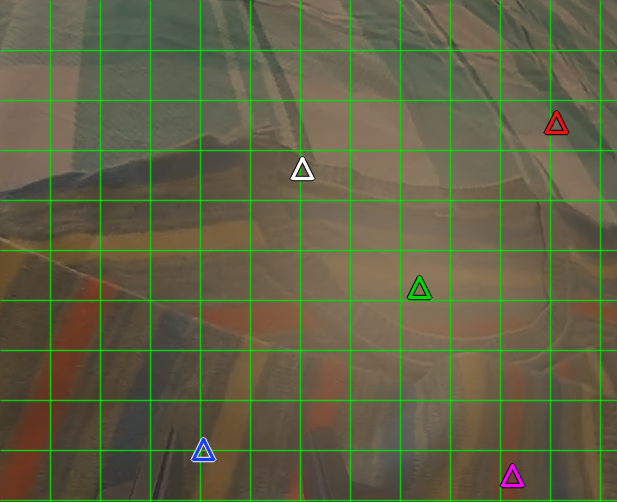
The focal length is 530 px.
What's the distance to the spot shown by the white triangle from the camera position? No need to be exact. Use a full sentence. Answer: The spot shown by the white triangle appears at a camera distance of 8 inches.
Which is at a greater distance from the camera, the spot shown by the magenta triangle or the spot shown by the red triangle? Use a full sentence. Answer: As for the spot shown by the magenta triangle and the spot shown by the red triangle, the farther away is the spot shown by the red triangle.
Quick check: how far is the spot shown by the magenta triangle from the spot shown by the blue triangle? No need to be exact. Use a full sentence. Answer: Going straight from the spot shown by the magenta triangle to the spot shown by the blue triangle covers 4 inches.
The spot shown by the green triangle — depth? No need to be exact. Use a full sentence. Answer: The spot shown by the green triangle has a depth from the camera of 7 inches.
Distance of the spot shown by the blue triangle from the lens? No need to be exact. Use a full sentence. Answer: Along the camera's viewing axis, the spot shown by the blue triangle is 5 inches out.
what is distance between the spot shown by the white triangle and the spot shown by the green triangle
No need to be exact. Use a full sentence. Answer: The spot shown by the white triangle and the spot shown by the green triangle sit about 2 inches from each other.
